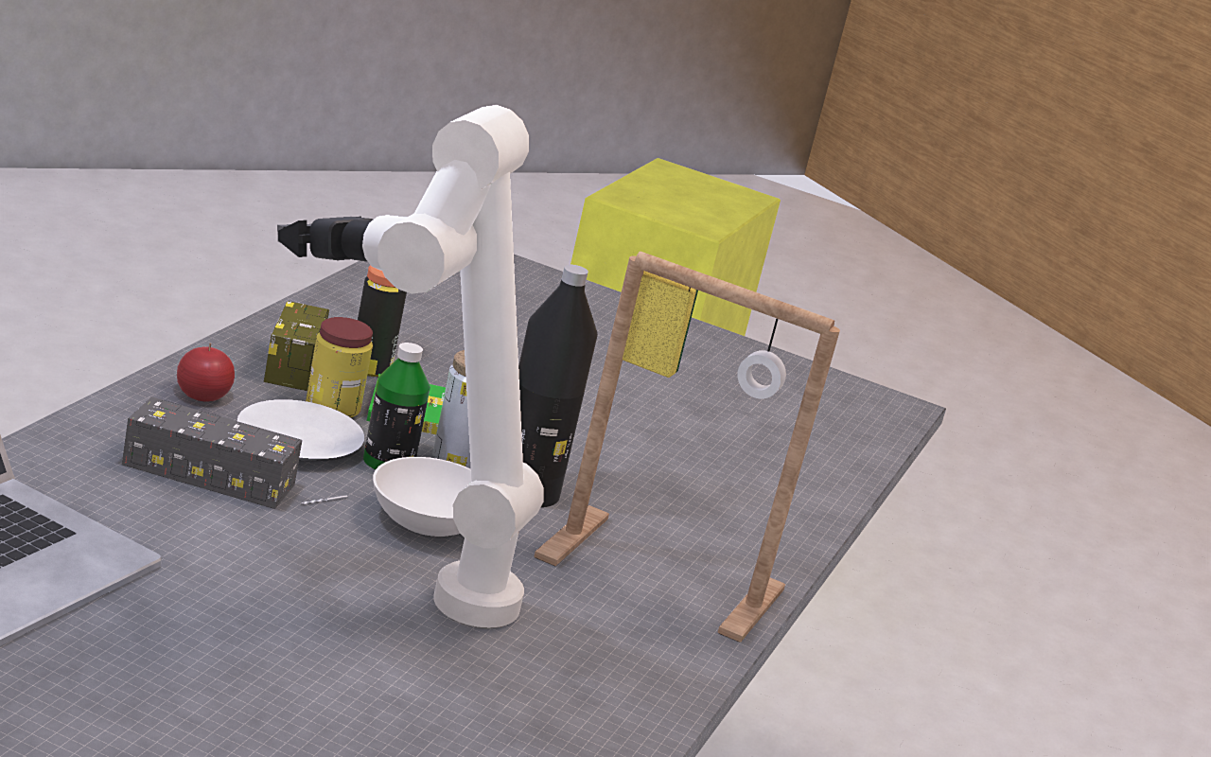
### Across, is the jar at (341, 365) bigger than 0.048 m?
Yes

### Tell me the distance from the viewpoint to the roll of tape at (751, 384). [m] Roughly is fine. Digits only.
2.3

